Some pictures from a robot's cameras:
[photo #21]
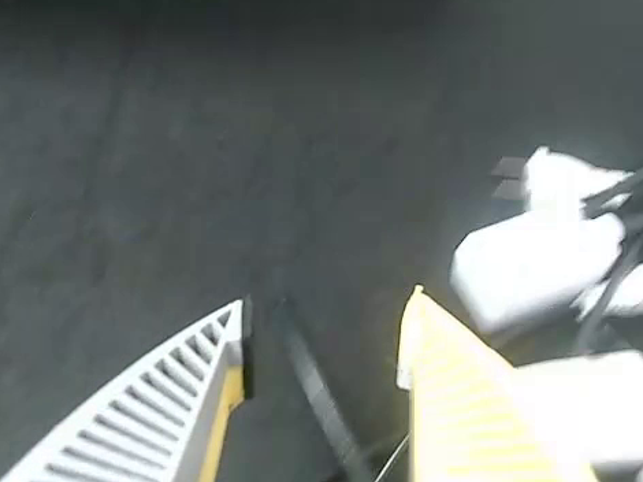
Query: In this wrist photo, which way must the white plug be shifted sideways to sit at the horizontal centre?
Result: Left.
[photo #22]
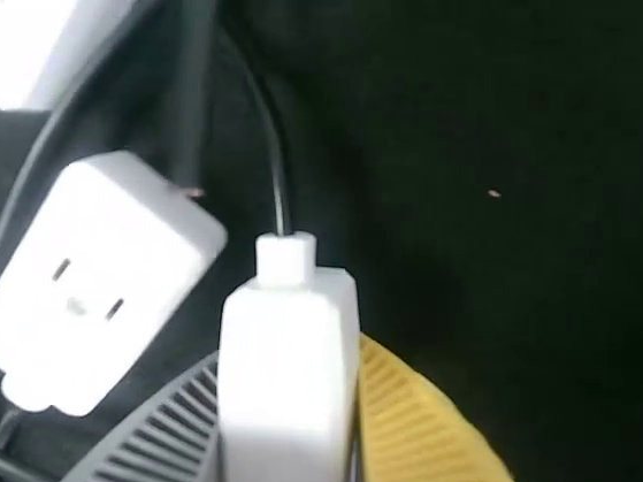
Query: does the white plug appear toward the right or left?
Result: Left.
